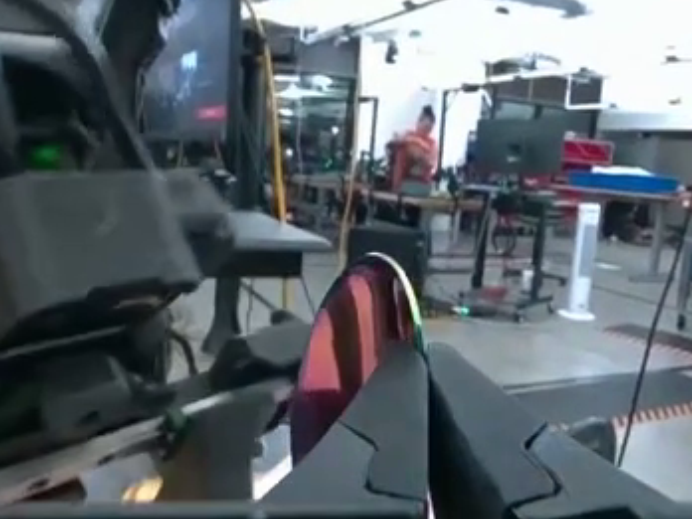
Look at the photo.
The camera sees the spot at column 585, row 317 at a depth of 14.8 feet.
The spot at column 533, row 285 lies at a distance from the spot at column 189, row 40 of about 13.2 feet.
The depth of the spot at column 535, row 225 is 15.0 feet.
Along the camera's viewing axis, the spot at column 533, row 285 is 15.3 feet out.
